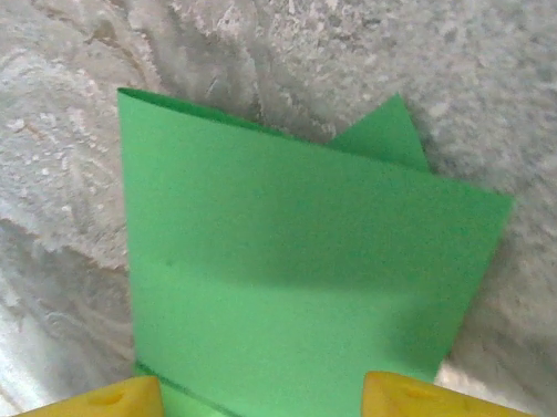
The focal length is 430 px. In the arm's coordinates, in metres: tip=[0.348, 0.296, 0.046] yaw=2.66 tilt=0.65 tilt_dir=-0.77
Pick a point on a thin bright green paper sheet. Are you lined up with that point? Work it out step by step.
Thin bright green paper sheet: at (299, 267)
Spot straight below the gripper: (324, 341)
Error right in the image ≈ -0.007 m
Error up in the image ≈ 0.020 m
Image right, in the arm's axes = (cos(yaw), sin(yaw)) = (cos(2.66), sin(2.66)) = (-0.886, 0.463)
Image up, in the arm's axes = (-sin(yaw), cos(yaw)) = (-0.463, -0.886)
Move = error right × image right + error up × image up = -0.007 × (-0.886, 0.463) + 0.020 × (-0.463, -0.886) = (-0.003, -0.021) m
Goal = tip + move = (0.348, 0.296) + (-0.003, -0.021) = (0.345, 0.275) m
Length of the move = √((-0.003)² + (-0.021)²) = 0.021 m
Lined up (within 0.02 m)? 0.021 ≥ 0.02, so no
